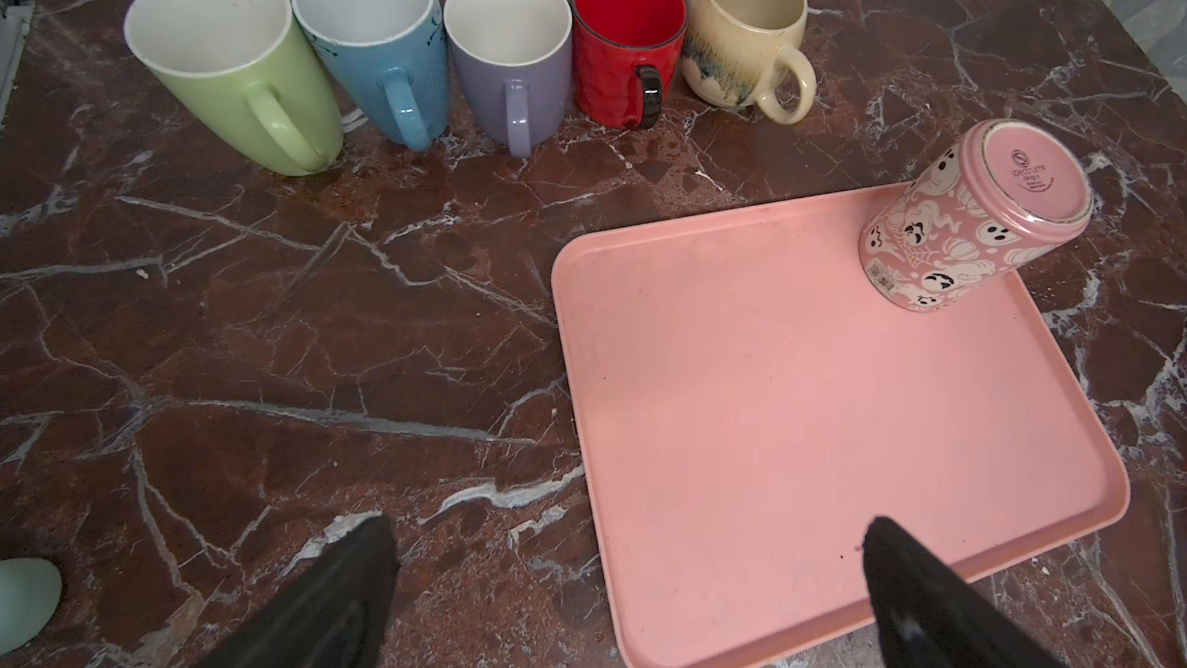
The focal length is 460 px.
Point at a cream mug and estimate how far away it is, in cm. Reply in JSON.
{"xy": [749, 1], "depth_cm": 40.1}
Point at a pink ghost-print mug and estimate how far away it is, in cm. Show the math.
Position in the image: (997, 202)
Endpoints: (939, 157), (1002, 272)
Apparent size = √((1002 − 939)² + (272 − 157)²) = 131 px
Physical size ≈ 8.0 cm
Distance from the camera = focal length × physical size / apparent size = 460 × 8.0 / 131 = 28.1 cm
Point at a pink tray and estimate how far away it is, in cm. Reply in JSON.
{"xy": [782, 409], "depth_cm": 32.7}
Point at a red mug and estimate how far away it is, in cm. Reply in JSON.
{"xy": [630, 9], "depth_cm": 38.1}
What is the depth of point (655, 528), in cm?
28.8
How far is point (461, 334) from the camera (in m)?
0.318
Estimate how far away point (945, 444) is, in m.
0.334
